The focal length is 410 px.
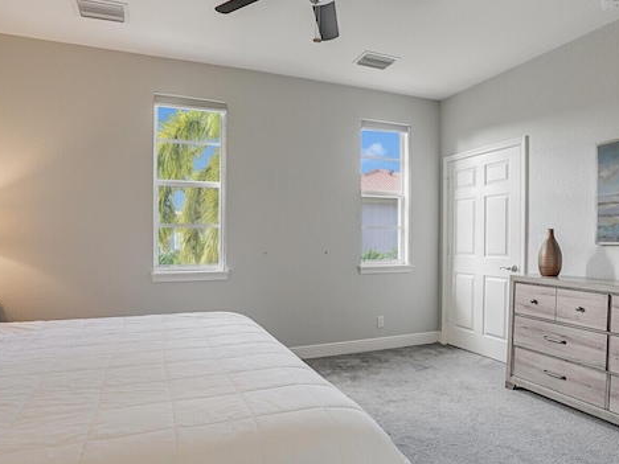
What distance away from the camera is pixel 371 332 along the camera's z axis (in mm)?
4403

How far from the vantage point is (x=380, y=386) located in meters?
3.32

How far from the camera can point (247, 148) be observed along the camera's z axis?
12.8ft

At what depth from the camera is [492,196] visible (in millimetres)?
4144

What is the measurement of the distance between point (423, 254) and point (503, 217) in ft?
3.24

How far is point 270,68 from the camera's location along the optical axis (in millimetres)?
3900

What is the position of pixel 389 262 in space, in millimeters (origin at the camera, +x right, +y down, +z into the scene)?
(892, 348, 4627)

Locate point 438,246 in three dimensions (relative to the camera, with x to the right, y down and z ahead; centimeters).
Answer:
(149, 18, 480)

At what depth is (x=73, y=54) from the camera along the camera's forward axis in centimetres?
336

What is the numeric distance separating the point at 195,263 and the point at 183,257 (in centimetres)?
12

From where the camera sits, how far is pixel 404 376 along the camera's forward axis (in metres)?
3.57

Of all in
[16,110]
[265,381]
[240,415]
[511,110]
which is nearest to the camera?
[240,415]

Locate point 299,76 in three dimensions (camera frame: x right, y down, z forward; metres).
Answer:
(-0.10, -1.52, 4.09)

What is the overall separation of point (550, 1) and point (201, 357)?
3.14 meters

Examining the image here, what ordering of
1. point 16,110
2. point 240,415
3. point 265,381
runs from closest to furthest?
point 240,415 < point 265,381 < point 16,110

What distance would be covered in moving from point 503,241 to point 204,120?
10.0 feet

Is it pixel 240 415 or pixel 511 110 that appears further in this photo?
pixel 511 110

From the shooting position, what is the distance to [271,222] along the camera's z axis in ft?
13.1

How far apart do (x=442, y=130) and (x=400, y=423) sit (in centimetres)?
336

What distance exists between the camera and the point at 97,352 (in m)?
1.78

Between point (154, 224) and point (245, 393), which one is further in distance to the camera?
point (154, 224)

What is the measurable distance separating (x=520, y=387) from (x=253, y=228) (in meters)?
2.64
